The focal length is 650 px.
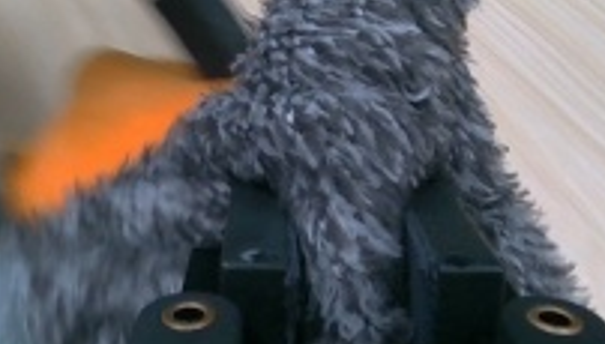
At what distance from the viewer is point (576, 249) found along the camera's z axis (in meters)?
0.233

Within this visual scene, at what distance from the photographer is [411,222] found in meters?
0.085

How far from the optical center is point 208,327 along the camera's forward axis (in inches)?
2.67

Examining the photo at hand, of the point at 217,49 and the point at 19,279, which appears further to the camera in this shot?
the point at 217,49

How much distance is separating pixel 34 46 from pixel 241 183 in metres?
0.227

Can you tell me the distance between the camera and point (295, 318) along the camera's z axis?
0.266 ft

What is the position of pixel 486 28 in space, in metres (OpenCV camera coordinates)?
(0.084, -0.066, 0.304)

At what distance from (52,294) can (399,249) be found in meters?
0.051

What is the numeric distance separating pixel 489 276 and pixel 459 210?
1.4 cm

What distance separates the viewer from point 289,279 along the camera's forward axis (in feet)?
0.246

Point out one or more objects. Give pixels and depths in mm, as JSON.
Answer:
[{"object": "shaggy grey microfibre cloth", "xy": [354, 151], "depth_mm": 87}]

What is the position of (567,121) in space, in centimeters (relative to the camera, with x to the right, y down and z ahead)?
(10.7, -2.1, 27.0)

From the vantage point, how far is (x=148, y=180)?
10.0 centimetres

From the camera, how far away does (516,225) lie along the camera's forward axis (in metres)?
0.103

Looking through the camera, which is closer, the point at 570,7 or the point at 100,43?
the point at 100,43

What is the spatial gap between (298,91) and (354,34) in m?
0.012

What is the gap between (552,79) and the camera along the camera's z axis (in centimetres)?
28.5

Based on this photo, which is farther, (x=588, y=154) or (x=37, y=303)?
(x=588, y=154)
